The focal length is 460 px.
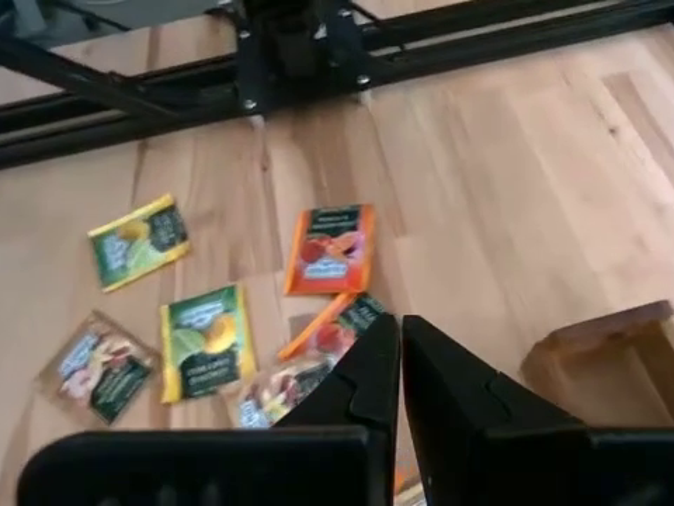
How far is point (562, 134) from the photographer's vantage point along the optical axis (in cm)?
37.9

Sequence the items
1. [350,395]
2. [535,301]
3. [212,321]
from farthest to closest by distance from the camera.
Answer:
1. [212,321]
2. [535,301]
3. [350,395]

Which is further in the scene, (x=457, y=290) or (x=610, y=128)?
(x=610, y=128)

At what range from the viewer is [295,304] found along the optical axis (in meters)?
0.340

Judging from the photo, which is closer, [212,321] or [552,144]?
[212,321]

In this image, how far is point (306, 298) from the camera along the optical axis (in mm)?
340

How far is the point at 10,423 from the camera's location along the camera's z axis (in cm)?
32.8

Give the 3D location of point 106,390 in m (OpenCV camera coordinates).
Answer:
(-0.162, 0.096, 0.326)

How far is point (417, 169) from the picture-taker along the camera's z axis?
38.4cm

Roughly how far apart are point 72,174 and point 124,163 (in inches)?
2.02

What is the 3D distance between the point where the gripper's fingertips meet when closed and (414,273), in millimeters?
232

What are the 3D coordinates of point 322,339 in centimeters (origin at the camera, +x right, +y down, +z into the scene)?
(-1.0, 6.1, 31.9)

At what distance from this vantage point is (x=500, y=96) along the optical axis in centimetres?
41.2

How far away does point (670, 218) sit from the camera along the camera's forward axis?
0.325m

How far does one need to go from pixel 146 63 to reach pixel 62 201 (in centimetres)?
18.6

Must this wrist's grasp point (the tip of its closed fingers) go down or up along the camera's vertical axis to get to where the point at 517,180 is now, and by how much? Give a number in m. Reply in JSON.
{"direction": "up", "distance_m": 0.078}

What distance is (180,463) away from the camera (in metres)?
0.035

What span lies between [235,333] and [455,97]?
28.8 cm

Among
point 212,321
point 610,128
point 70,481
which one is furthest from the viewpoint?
point 610,128

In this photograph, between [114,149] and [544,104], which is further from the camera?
[114,149]

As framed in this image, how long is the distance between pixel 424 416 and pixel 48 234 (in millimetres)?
428

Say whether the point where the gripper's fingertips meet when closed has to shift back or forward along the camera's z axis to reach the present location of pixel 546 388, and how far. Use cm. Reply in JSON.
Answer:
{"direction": "forward", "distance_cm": 14.4}

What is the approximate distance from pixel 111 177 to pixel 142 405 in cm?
22.2

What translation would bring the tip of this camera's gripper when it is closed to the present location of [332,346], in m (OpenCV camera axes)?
(-0.020, 0.046, 0.207)

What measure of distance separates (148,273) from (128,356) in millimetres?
69

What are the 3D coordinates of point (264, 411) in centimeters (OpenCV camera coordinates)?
(-4.7, 10.3, 29.9)

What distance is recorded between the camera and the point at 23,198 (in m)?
0.437
